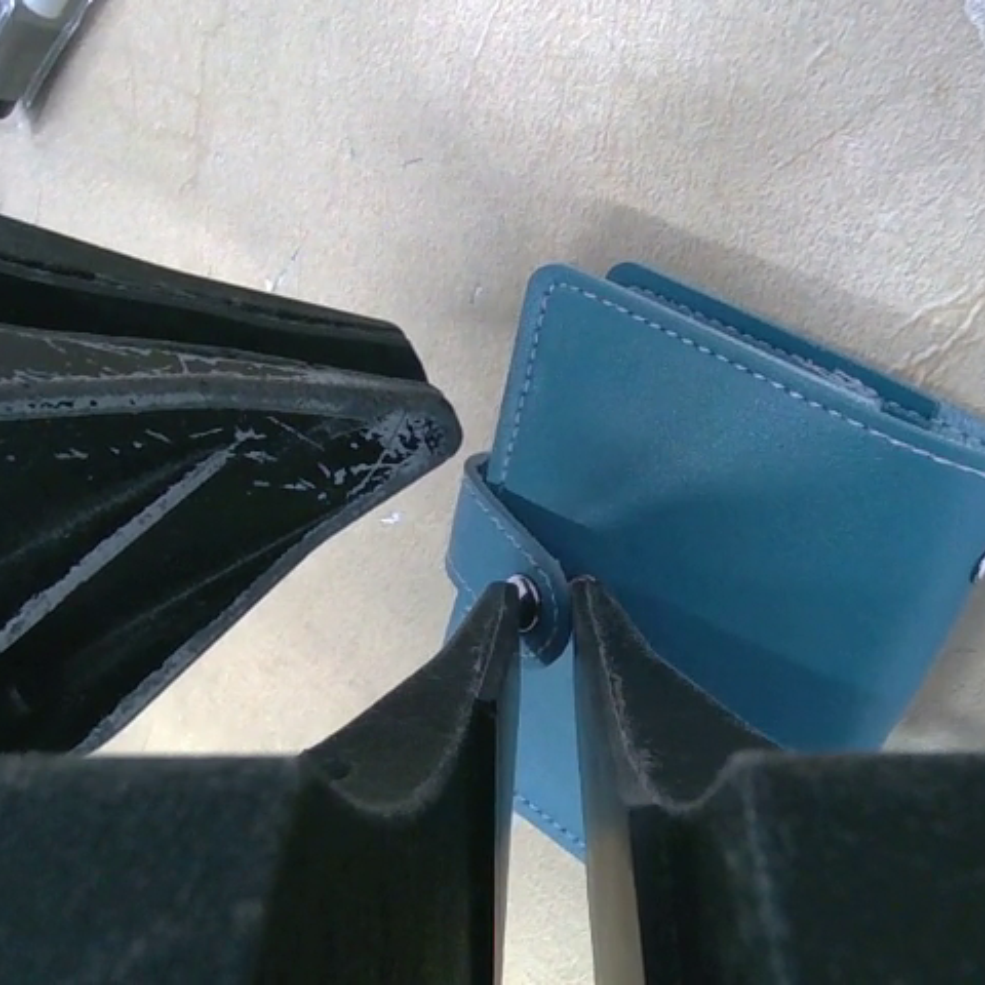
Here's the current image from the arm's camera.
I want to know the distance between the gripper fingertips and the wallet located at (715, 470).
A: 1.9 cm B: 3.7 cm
B
